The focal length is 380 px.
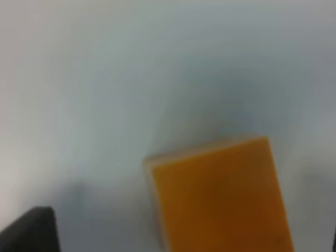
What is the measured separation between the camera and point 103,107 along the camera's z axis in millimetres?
160

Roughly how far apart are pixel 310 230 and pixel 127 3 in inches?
5.06

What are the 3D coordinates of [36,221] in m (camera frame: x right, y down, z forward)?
(-0.036, 0.026, 0.106)

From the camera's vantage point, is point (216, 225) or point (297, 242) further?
point (297, 242)

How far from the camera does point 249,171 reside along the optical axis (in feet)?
0.41

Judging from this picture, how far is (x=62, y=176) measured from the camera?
0.16 metres

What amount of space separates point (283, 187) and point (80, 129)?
0.09m

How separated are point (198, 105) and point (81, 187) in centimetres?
6.0

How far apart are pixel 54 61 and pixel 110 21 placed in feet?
0.09

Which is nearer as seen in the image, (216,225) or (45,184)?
(216,225)

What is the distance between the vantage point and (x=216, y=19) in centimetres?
16.9

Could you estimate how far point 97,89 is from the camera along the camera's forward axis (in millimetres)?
159

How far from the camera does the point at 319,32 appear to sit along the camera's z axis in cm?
17.7

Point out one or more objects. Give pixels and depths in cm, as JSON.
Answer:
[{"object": "orange cube", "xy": [219, 206], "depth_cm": 12.3}]

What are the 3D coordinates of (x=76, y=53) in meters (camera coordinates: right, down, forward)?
(-0.037, -0.030, 0.158)

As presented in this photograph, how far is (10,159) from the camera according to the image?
15.3cm

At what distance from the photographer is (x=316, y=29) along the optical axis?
0.18 meters
